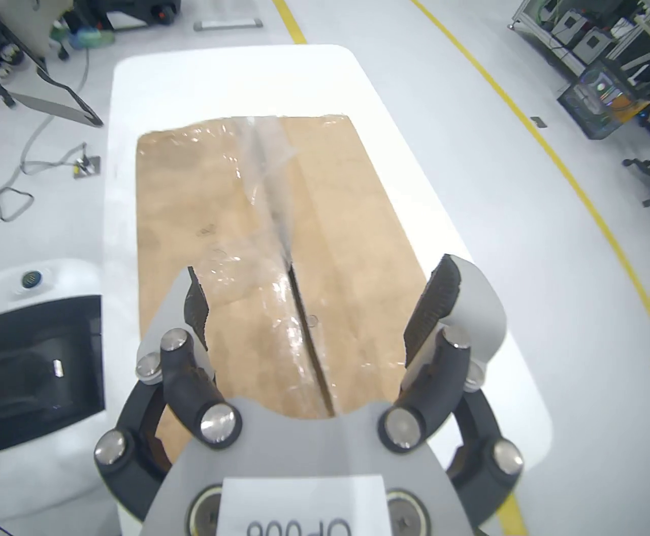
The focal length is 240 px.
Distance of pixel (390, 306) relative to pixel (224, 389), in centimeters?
Approximately 14.5 centimeters.
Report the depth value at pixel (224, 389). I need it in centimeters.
Approximately 17.3 centimeters.
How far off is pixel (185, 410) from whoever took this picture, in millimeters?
Approximately 63 millimeters.
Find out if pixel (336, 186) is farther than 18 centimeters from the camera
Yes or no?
Yes.
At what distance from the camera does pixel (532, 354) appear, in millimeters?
Approximately 1032 millimeters.
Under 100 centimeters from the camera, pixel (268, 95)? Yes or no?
Yes.
